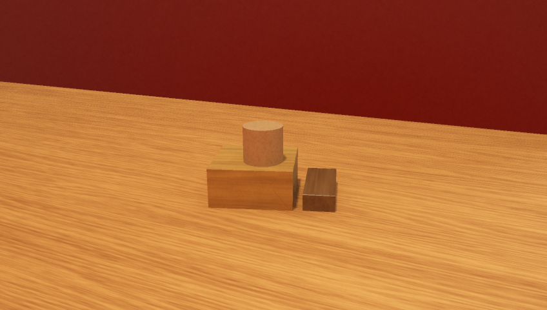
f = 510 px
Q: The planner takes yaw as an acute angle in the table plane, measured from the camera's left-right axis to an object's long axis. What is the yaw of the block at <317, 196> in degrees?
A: 83°
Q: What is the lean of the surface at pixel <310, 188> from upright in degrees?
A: 90°
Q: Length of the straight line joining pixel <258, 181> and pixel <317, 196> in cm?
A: 5 centimeters
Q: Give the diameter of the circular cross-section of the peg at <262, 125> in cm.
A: 3 centimeters
